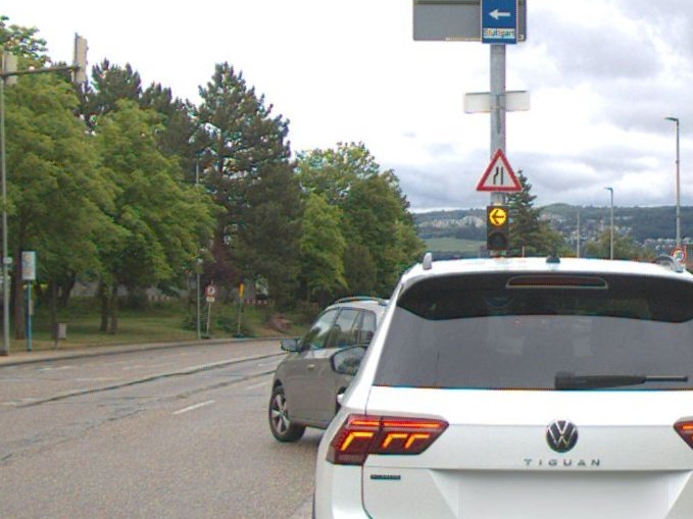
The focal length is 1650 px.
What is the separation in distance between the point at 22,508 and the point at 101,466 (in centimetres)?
294

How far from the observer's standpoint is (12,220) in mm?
60946

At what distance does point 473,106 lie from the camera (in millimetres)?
28907

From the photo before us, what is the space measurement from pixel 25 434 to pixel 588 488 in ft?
50.1

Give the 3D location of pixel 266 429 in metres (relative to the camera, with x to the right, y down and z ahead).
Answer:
(-0.93, 1.93, 19.93)

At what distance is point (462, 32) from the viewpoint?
28969 mm

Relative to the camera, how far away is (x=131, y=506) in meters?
12.8

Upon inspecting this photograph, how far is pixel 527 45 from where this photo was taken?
28813 mm

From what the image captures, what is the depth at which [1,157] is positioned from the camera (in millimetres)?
60117

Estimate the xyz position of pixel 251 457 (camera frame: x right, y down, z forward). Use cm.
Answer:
(-91, 183, 1623)

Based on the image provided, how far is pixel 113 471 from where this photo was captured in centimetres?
1532

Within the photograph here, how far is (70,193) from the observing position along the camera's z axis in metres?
59.9

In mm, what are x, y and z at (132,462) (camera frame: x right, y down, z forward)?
(-2036, 1861, 16266)

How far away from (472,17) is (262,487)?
16646 millimetres

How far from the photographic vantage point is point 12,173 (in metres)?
57.0
